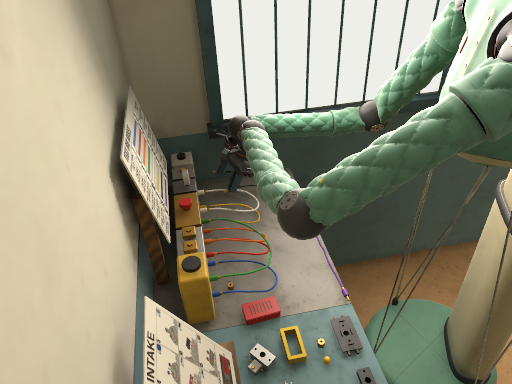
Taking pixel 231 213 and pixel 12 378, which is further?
pixel 231 213

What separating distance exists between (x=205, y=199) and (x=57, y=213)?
106.8 cm

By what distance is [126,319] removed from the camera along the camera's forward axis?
2.990 feet

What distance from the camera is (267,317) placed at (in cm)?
120.2

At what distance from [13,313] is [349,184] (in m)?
0.62

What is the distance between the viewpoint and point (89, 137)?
2.741 ft

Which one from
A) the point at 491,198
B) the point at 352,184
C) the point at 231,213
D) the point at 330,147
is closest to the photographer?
the point at 352,184

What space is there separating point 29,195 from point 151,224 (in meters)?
0.68

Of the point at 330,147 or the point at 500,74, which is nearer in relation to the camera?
the point at 500,74

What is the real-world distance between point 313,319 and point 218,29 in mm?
1002

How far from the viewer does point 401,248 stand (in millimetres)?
2368

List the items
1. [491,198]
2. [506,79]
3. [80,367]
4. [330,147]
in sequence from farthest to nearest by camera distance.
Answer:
[491,198], [330,147], [506,79], [80,367]

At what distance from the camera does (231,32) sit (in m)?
1.47

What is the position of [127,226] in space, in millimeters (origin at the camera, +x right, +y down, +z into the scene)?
(-332, 89, 1086)

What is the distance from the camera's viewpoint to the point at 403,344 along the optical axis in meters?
1.72

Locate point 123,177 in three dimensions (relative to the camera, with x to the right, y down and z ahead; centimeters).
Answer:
(-35.8, -3.9, 113.7)

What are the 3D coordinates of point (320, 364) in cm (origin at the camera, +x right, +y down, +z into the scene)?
(16.8, 45.0, 109.6)

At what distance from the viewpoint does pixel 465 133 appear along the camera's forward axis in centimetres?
76.3

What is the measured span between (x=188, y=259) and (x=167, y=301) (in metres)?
0.23

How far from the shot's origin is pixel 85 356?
61.3 cm

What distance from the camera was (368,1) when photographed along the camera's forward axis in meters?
1.49

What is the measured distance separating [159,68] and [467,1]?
0.98 m

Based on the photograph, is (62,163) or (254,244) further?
(254,244)
